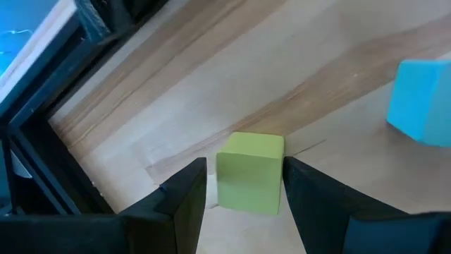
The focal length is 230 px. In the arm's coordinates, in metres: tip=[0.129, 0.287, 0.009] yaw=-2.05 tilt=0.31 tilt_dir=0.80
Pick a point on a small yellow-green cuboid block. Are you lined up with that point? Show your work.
Small yellow-green cuboid block: pixel (251, 171)
Where the gripper would land: (248, 168)
Gap right in the image: about 0.003 m
Gap up in the image: about 0.001 m
Image right, in the arm's axes = (cos(yaw), sin(yaw)) = (cos(-2.05), sin(-2.05)) = (-0.461, -0.887)
Image up, in the arm's axes = (-sin(yaw), cos(yaw)) = (0.887, -0.461)
Move = gap right * image right + gap up * image up = 0.003 * (-0.461, -0.887) + 0.001 * (0.887, -0.461) = (0.000, -0.003) m
Target = tip + move = (0.129, 0.287) + (0.000, -0.003) = (0.129, 0.284) m
Length of the move = sqrt(0.000^2 + (-0.003)^2) = 0.003 m
Lined up (within 0.02 m)? 0.003 < 0.02, so yes
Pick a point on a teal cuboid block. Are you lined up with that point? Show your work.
Teal cuboid block: pixel (421, 101)
Where the gripper would land: (248, 168)
Gap right in the image: about 0.063 m
Gap up in the image: about 0.036 m
Image right, in the arm's axes = (cos(yaw), sin(yaw)) = (cos(-2.05), sin(-2.05)) = (-0.461, -0.887)
Image up, in the arm's axes = (-sin(yaw), cos(yaw)) = (0.887, -0.461)
Move = gap right * image right + gap up * image up = 0.063 * (-0.461, -0.887) + 0.036 * (0.887, -0.461) = (0.003, -0.072) m
Target = tip + move = (0.129, 0.287) + (0.003, -0.072) = (0.132, 0.215) m
Length of the move = sqrt(0.003^2 + (-0.072)^2) = 0.072 m
Lined up (within 0.02 m)? 0.072 >= 0.02, so no
